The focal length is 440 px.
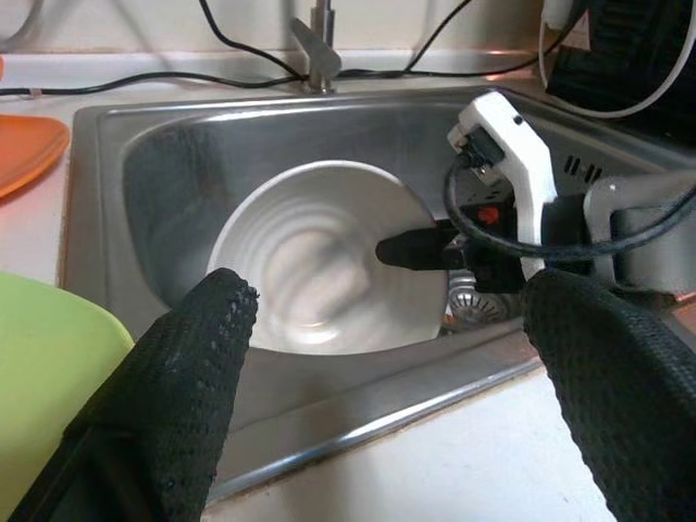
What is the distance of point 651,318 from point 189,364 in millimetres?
76

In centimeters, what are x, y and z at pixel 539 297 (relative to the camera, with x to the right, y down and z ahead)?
(4.1, 0.7, 9.5)

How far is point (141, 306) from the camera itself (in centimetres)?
21.7

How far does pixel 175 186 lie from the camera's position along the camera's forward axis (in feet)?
1.379

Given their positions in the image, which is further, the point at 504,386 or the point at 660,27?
the point at 660,27

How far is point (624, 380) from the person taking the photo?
0.229ft

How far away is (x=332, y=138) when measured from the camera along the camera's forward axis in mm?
513

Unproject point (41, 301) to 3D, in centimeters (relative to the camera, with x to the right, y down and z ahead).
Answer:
(-13.0, 1.6, 18.5)

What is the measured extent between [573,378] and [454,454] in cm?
10.2

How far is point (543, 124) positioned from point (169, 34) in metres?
0.445

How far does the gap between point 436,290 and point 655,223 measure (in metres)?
0.135

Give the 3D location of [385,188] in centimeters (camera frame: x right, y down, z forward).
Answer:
(2.1, -4.4, 26.0)

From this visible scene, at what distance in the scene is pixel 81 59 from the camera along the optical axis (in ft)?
1.480

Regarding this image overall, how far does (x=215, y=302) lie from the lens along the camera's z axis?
0.083 metres

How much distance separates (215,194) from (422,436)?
367mm

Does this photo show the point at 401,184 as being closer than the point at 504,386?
No

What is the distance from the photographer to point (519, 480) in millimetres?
164

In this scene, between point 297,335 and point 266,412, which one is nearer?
point 266,412

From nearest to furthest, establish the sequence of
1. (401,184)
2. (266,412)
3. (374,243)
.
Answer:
(266,412) < (401,184) < (374,243)

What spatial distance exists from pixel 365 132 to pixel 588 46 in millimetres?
293

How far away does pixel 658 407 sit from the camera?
0.208 feet

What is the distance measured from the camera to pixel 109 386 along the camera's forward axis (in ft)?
0.204

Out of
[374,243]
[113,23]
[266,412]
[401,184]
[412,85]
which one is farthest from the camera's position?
[412,85]
